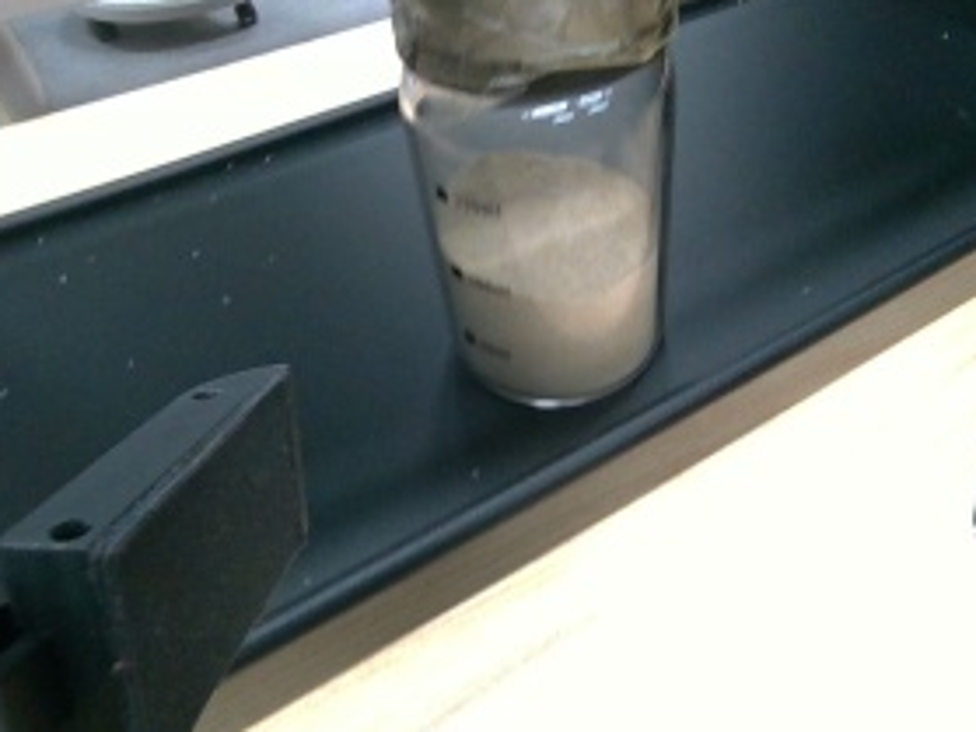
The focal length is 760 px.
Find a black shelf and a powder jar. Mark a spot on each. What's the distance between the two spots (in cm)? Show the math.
Black shelf: at (169, 320), depth ≈ 22.7 cm
Powder jar: at (550, 194), depth ≈ 15.0 cm
Gap in the image plane ≈ 11.7 cm
Depth gap = 22.7 - 15.0 = 7.7 cm
Straight-line distance = sqrt(gap in the image plane^2 + depth gap^2) = sqrt(11.7^2 + 7.7^2) = 14.0 cm
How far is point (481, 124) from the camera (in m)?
0.139
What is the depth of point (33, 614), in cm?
6.1
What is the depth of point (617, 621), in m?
0.170
